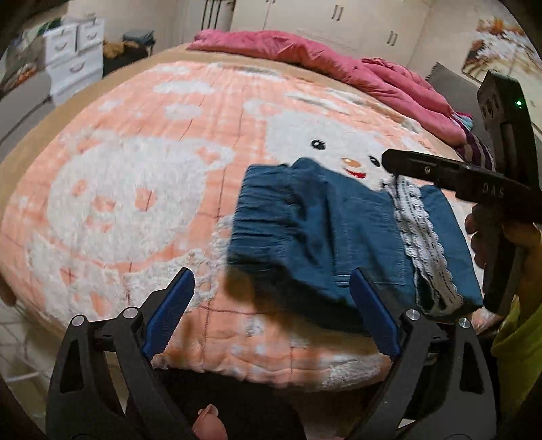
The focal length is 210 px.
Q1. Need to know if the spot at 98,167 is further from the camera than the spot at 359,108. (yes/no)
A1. no

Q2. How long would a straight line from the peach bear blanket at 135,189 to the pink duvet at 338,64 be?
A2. 103.8 cm

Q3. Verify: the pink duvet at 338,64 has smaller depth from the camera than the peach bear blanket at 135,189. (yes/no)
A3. no

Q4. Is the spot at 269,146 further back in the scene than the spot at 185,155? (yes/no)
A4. yes

